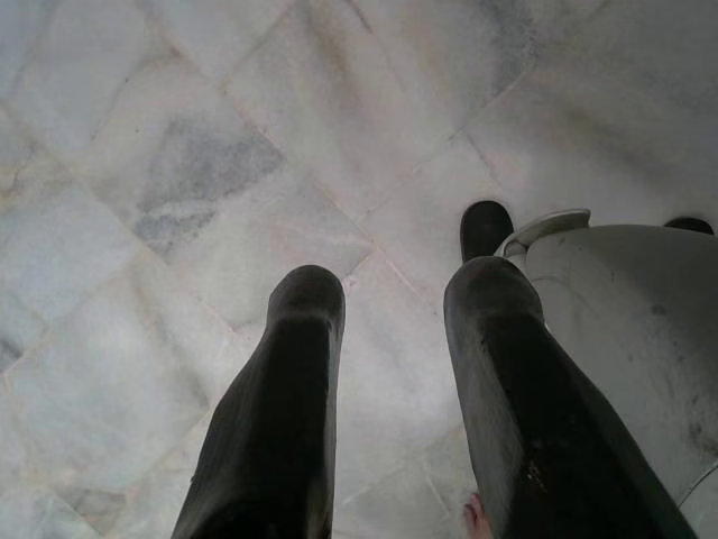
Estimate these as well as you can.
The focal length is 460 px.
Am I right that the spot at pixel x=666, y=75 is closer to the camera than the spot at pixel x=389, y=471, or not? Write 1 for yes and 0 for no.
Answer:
1
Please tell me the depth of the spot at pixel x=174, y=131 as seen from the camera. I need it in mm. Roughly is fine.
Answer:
Around 628 mm
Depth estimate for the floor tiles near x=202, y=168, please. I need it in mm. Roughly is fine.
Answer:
Around 628 mm
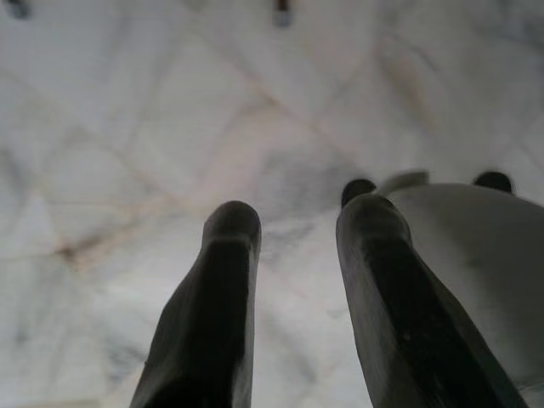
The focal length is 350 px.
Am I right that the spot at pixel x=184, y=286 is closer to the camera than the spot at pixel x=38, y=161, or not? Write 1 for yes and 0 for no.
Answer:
1
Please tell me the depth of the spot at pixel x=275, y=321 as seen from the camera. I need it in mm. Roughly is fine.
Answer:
Around 621 mm
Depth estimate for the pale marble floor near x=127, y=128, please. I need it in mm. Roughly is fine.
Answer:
Around 621 mm
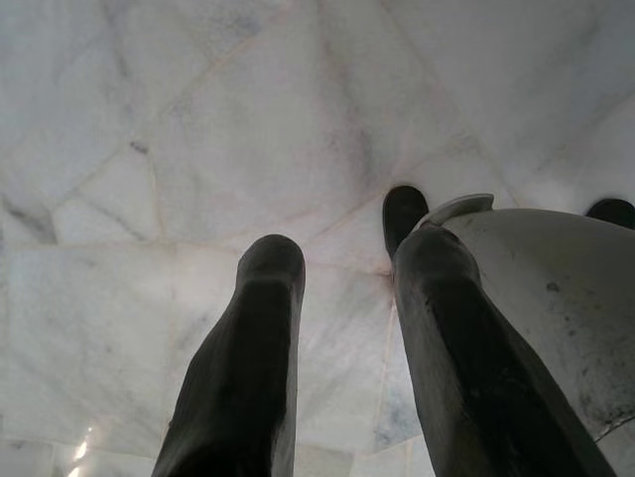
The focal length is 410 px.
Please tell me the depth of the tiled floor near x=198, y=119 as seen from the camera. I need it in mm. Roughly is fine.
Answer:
Around 601 mm
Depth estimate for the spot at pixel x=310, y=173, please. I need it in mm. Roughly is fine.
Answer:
Around 590 mm
